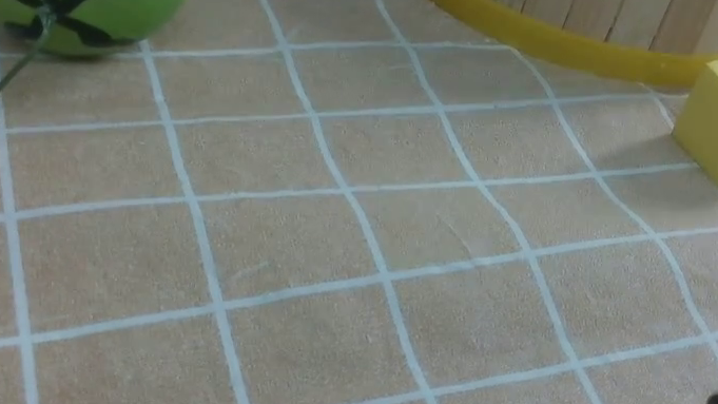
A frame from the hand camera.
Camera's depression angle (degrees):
43
